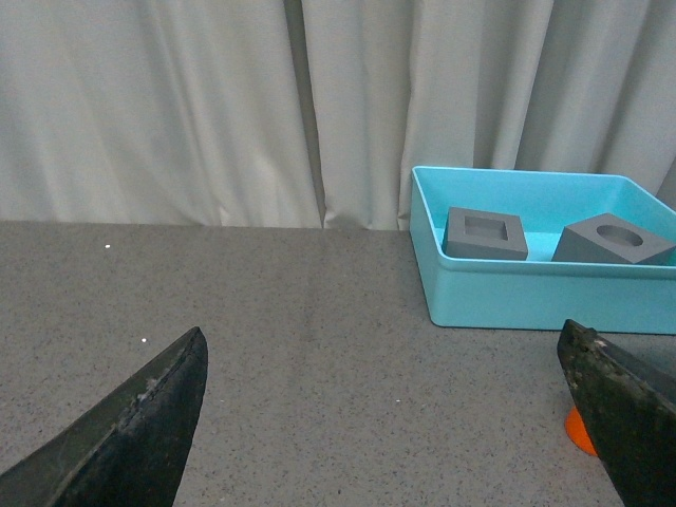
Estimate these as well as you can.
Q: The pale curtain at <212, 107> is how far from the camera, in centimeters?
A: 55.9 centimeters
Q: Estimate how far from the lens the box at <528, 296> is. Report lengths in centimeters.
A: 45.5 centimeters
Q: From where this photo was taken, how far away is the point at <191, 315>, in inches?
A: 19.4 inches
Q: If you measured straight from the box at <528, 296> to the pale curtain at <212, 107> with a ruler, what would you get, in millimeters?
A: 457 millimeters
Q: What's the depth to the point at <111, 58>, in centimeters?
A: 52.2 centimeters
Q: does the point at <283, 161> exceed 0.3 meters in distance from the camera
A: yes
